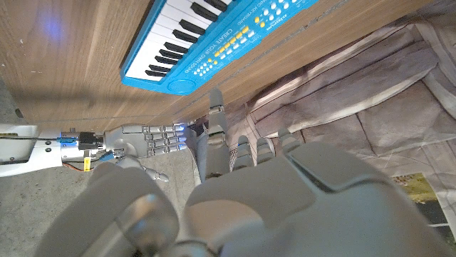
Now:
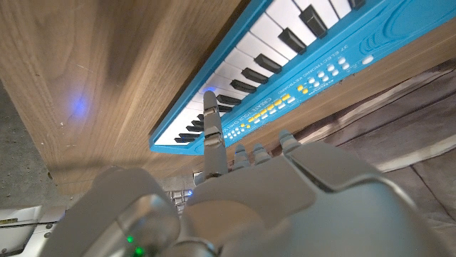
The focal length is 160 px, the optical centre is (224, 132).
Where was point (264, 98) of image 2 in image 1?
[226, 28]
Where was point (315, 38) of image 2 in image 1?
out of view
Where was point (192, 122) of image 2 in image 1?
[160, 51]
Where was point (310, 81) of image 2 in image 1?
[264, 13]
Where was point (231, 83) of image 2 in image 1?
[191, 7]
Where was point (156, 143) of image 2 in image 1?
[127, 74]
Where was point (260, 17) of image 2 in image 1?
out of view
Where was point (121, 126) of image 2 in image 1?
[88, 53]
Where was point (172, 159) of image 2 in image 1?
[149, 103]
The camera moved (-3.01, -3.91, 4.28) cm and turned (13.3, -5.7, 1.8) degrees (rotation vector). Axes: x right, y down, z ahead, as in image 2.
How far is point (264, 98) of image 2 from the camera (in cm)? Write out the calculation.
Same point in image 1: (226, 28)
Lens distortion: small, but non-square pixels can throw off triangulation
Depth ≈ 20.9 cm
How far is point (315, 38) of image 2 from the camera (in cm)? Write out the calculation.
Same point in image 1: out of view, so can't triangulate
Depth ≈ 14.6 cm
